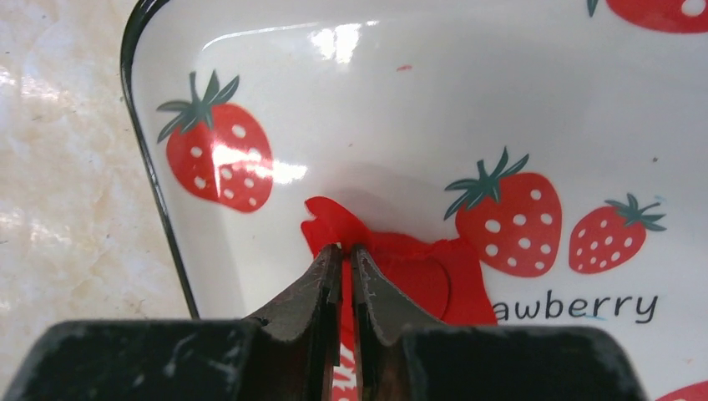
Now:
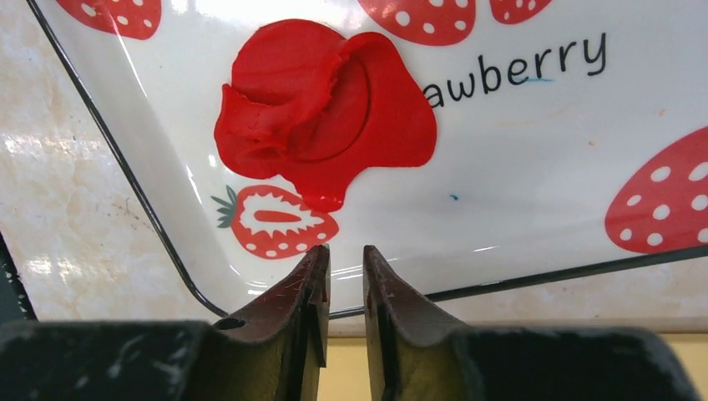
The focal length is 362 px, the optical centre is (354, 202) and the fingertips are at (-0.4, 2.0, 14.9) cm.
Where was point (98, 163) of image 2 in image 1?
[125, 263]
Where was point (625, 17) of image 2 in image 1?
[676, 290]
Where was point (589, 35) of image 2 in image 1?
[644, 295]
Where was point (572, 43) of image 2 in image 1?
[628, 297]
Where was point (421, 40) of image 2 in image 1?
[502, 268]
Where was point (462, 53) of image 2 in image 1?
[535, 285]
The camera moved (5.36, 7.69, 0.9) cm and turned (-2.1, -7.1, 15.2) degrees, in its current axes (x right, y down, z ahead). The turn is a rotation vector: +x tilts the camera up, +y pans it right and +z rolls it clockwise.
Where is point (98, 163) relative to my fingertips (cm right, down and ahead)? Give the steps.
Same point in image 1: (125, 263)
Lens distortion: small
With the camera's turn undone = (125, 263) rotated by (2.1, 7.1, -15.2) degrees = (205, 294)
Disparity in y = 294 - 163 = 131 px
Pixels from centre = 294 - 202 = 92 px
Depth = (focal length * move down - pixels from centre * move ahead) / disparity = (362 * 7.69 - 92 * 0.9) / 131 = (2783.78 - 82.8) / 131 = 2700.98 / 131 = 20.6 cm
Right of the camera ≈ -14.7 cm
Down from the camera ≈ -2.3 cm
Offset = (right, down, depth) - fingertips = (-14.7, -2.3, 20.6) - (-0.4, 2.0, 14.9) = (-14.3, -4.3, 5.7) cm
If I closed now, would that point be between the fingertips? no
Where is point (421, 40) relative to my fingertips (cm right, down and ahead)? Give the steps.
Same point in image 1: (502, 268)
Lens distortion: small
With the camera's turn undone = (502, 268) rotated by (2.1, 7.1, -15.2) degrees = (568, 209)
Disparity in y = 209 - 40 = 169 px
Pixels from centre = 209 - 202 = 7 px
Depth = (focal length * move down - pixels from centre * move ahead) / disparity = (362 * 7.69 - 7 * 0.9) / 169 = (2783.78 - 6.3) / 169 = 2777.48 / 169 = 16.4 cm
Right of the camera = (x - centre x) * depth / focal length = (421 - 354) * 16.4 / 362 = 3.0 cm
Down from the camera = (y - centre y) * depth / focal length = (40 - 202) * 16.4 / 362 = -7.3 cm
Offset = (right, down, depth) - fingertips = (3.0, -7.3, 16.4) - (-0.4, 2.0, 14.9) = (3.4, -9.3, 1.5) cm
If I closed now, would that point be between the fingertips? no
